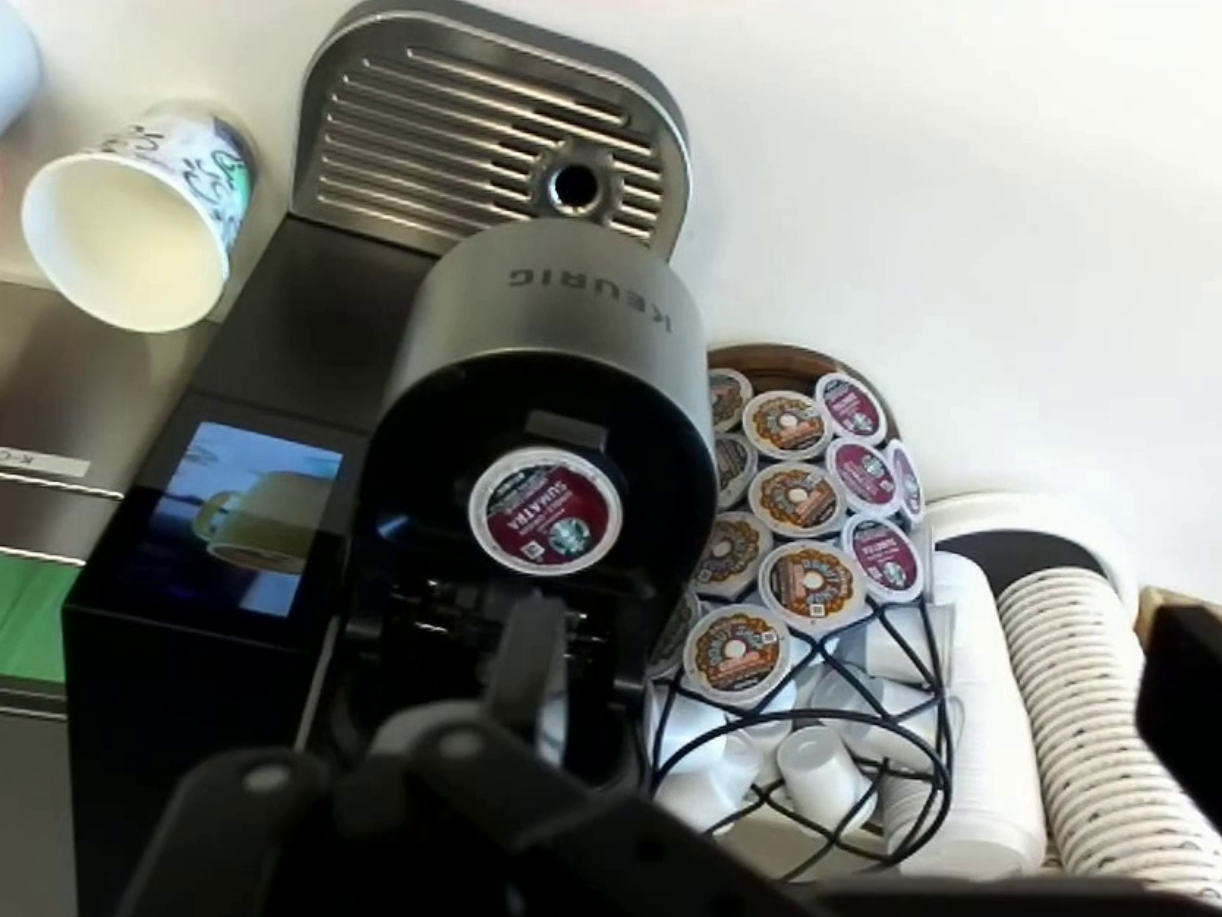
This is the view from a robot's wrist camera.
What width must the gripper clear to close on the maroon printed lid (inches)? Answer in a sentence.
To fit around the maroon printed lid, the fingers should spread 2.0 inches.
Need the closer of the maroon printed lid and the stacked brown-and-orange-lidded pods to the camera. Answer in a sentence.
Between the maroon printed lid and the stacked brown-and-orange-lidded pods, the lens is nearest to the maroon printed lid.
